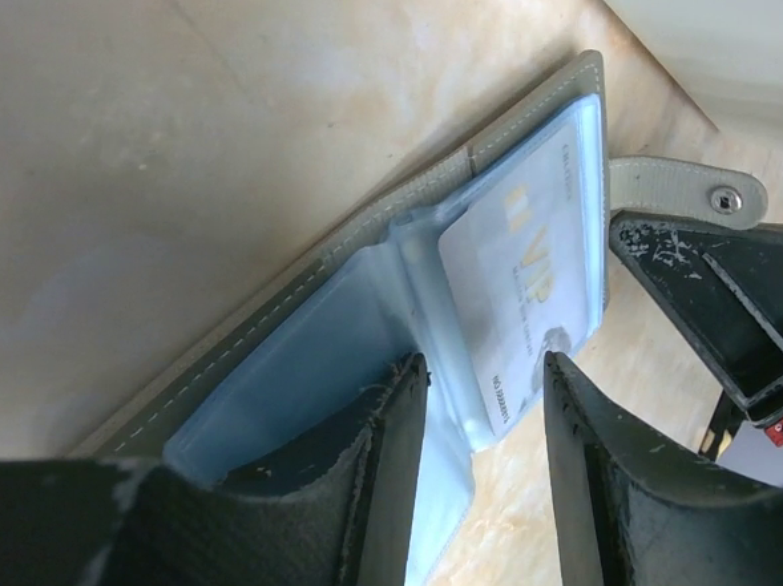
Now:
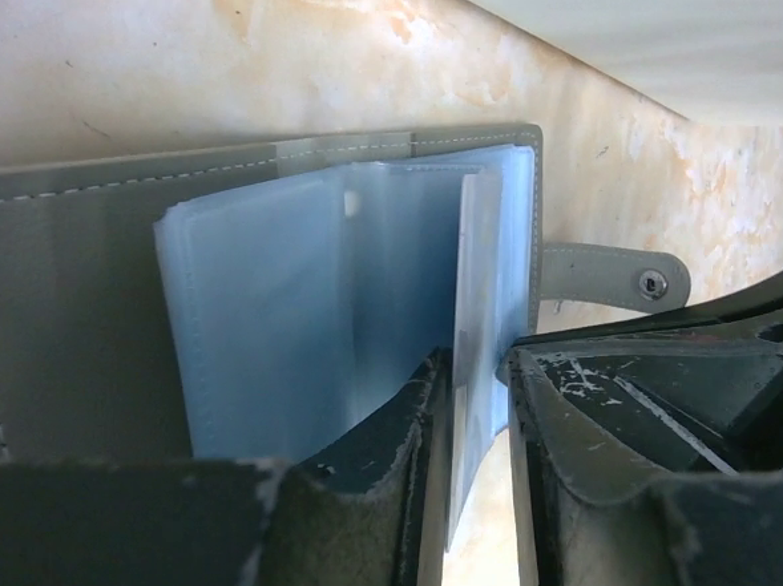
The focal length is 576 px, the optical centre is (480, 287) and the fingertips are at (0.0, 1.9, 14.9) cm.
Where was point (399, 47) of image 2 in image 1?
out of view
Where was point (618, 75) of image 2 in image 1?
[677, 75]
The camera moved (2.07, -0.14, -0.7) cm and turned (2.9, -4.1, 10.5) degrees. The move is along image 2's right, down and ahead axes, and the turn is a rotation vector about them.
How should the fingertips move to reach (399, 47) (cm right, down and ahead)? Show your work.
In image 1: out of view, so can't triangulate
Estimated depth ≈ 14.2 cm
Right of the camera = (x − centre x) × depth ÷ focal length = (399 − 480) × 14.2 ÷ 576 = -2.0 cm
Down from the camera = (y − centre y) × depth ÷ focal length = (47 − 287) × 14.2 ÷ 576 = -5.9 cm
Offset = (right, down, depth) − fingertips = (-2.0, -5.9, 14.2) − (0.0, 1.9, 14.9) = (-2.0, -7.8, -0.7) cm
Would the fingertips close on that exact spot? no
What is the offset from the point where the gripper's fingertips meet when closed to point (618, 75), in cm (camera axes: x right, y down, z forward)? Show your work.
In image 1: (677, 75)
Lens distortion: small
Without the rotation = (677, 75) rotated by (-2.9, 4.1, -10.5) degrees = (680, 67)
Disparity in x = 680 − 618 = 62 px
Pixels from centre = 680 − 480 = 200 px
Depth = (focal length × move right − pixels from centre × move ahead) ÷ disparity = (576 × 2.07 − 200 × (-0.7)) ÷ 62 = (1192.32 − (-140)) ÷ 62 = 1332.32 ÷ 62 = 21.5 cm
Right of the camera = (x − centre x) × depth ÷ focal length = (618 − 480) × 21.5 ÷ 576 = 5.2 cm
Down from the camera = (y − centre y) × depth ÷ focal length = (75 − 287) × 21.5 ÷ 576 = -7.9 cm
Offset = (right, down, depth) − fingertips = (5.2, -7.9, 21.5) − (0.0, 1.9, 14.9) = (5.2, -9.8, 6.6) cm
Would the fingertips close on that exact spot? no
